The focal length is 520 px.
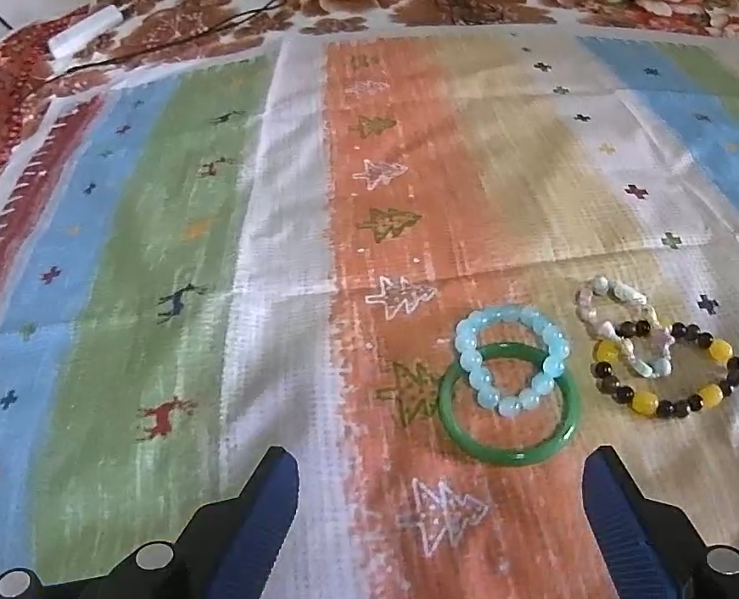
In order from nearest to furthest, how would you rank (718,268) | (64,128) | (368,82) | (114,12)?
(718,268) → (368,82) → (64,128) → (114,12)

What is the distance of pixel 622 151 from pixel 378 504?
13.65 inches

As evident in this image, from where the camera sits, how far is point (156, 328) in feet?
1.022

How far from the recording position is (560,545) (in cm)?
20.3

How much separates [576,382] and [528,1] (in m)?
0.640

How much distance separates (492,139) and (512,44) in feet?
0.761

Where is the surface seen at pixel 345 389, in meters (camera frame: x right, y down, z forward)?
(-0.013, 0.047, 0.271)

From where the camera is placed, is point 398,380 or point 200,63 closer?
point 398,380

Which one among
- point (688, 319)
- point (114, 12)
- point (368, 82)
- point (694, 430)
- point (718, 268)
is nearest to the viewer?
point (694, 430)

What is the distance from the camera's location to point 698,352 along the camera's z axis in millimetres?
257

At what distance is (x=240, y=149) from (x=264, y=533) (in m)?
0.403

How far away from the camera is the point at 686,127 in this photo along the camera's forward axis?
1.367 feet

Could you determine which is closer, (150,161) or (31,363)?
(31,363)

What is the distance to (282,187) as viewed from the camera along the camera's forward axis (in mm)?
398

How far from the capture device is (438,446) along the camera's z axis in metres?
0.245

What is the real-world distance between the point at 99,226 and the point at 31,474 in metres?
0.219

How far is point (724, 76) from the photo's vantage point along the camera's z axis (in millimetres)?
507

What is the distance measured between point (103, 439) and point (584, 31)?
2.286 feet

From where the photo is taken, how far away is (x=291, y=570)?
0.677 ft

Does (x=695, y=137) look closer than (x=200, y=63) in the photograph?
Yes

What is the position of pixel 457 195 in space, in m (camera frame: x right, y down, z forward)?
(0.063, -0.076, 0.370)

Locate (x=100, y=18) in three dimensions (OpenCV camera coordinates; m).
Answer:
(-0.499, -0.504, 0.749)

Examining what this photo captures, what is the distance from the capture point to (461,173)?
388 millimetres
